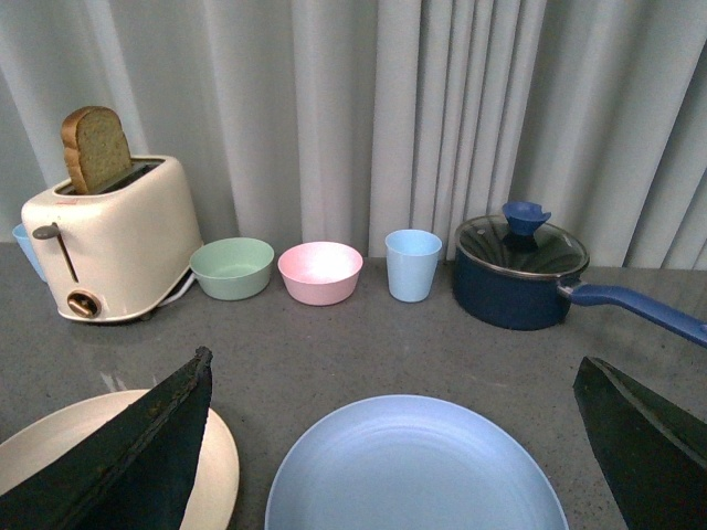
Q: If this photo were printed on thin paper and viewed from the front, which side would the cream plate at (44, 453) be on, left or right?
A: left
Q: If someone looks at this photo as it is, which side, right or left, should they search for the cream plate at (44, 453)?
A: left
